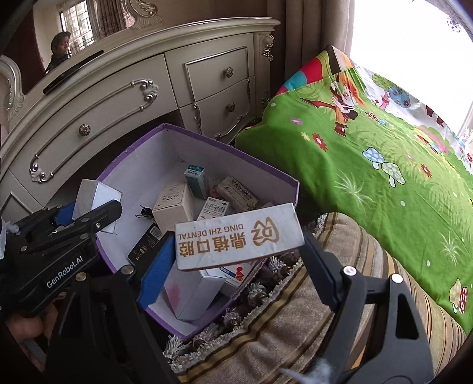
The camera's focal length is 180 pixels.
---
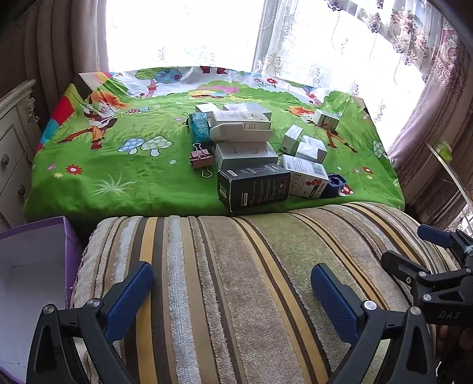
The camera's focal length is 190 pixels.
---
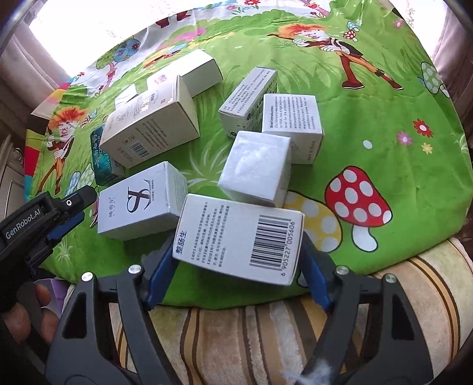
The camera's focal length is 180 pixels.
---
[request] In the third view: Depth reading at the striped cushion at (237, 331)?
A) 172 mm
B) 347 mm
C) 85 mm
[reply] C
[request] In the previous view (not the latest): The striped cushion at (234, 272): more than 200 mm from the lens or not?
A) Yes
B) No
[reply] B
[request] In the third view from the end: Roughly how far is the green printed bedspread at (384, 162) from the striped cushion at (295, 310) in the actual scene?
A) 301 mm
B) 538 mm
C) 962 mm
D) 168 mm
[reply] A
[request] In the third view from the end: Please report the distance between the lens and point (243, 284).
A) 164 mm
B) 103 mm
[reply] A
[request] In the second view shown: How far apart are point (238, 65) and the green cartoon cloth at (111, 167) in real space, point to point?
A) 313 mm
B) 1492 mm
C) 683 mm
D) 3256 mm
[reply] C
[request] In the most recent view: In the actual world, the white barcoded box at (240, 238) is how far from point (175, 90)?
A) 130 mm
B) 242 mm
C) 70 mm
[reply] A
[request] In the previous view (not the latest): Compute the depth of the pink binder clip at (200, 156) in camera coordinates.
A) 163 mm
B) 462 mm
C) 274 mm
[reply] C
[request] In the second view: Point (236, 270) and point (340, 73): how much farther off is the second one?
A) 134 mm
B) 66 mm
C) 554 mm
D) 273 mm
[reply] C
